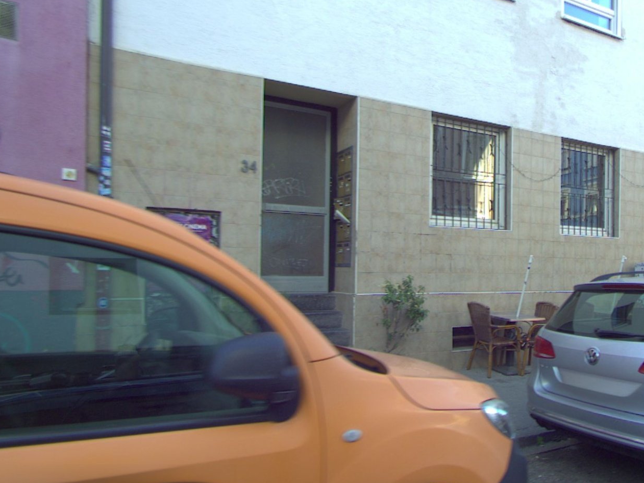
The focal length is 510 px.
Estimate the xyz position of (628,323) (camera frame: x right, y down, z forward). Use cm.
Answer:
(209, 53, 324)

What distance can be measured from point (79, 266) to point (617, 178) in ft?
28.8

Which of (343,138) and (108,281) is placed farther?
(343,138)

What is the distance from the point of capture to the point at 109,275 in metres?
1.54

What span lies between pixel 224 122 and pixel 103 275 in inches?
170

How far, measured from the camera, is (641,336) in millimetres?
3070

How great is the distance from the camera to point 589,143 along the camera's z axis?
26.6 ft

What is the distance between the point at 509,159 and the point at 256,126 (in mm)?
3635

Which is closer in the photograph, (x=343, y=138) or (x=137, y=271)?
(x=137, y=271)

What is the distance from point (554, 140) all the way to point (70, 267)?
24.8ft

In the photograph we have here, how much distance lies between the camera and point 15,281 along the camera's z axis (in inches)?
57.5

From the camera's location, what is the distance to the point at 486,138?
727 centimetres

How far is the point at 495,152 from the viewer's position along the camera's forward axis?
7328mm

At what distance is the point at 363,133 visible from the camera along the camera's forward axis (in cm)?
628

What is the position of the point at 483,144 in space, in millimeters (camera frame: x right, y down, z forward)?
(2384, -1380, 7344)

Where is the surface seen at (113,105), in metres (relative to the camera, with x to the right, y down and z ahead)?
(-1.95, -1.24, 5.27)

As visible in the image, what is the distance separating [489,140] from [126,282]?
22.2ft

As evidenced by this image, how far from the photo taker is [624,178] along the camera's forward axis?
818 centimetres

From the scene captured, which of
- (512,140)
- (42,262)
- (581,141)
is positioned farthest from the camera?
(581,141)

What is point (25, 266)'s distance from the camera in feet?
4.72

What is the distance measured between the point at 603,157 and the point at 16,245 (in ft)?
29.3

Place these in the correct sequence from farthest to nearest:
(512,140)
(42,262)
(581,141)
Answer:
(581,141), (512,140), (42,262)

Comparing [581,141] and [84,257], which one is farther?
[581,141]
